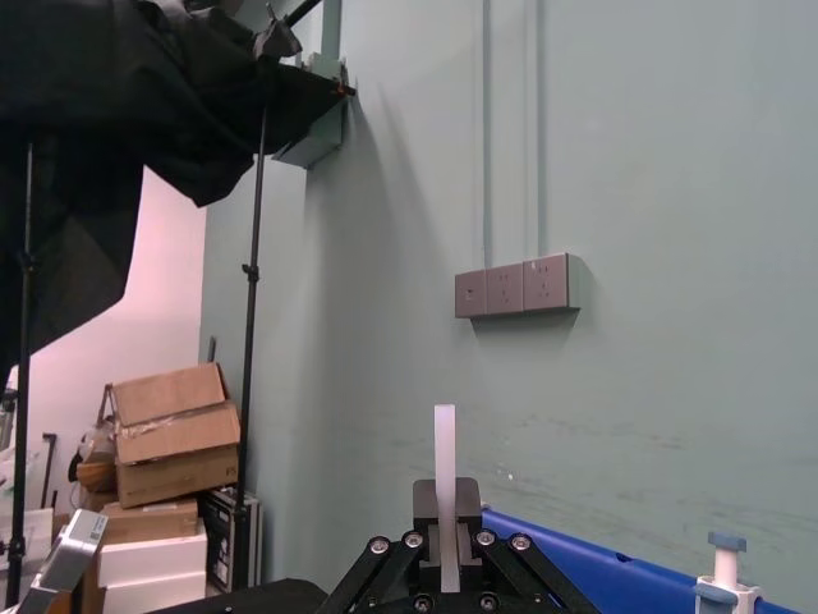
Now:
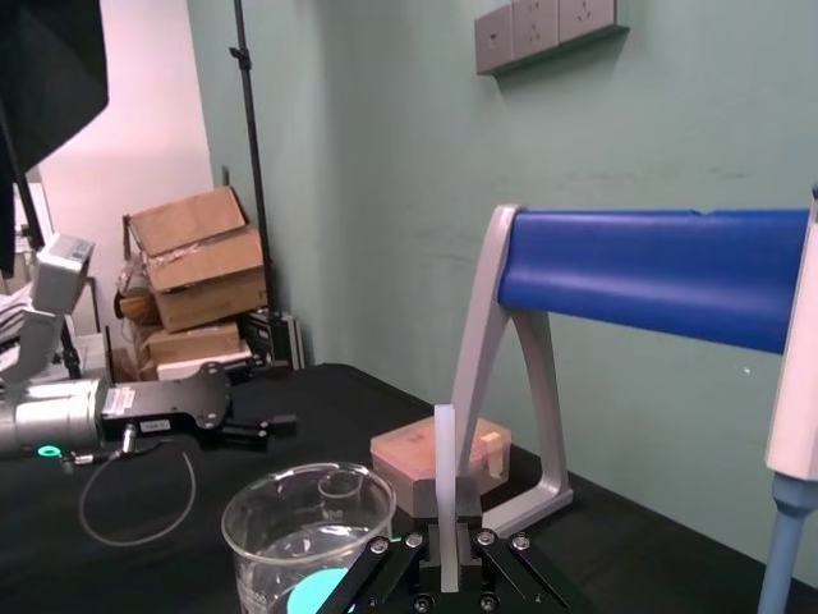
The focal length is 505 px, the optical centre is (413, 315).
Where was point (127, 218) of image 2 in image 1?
[109, 386]
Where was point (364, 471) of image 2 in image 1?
out of view
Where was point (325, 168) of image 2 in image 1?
[310, 361]
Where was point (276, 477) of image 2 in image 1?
out of view
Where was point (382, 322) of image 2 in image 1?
[349, 522]
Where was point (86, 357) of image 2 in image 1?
[30, 541]
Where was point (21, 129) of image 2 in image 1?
[37, 317]
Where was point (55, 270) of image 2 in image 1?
[75, 552]
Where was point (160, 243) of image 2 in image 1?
[136, 414]
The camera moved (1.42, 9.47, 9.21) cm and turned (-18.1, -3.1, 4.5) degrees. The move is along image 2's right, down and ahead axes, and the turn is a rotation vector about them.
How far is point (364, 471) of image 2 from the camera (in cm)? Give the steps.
In image 1: out of view, so can't triangulate
Estimated depth ≈ 31.5 cm
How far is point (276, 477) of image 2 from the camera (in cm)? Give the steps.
In image 1: out of view, so can't triangulate
Estimated depth ≈ 31.4 cm
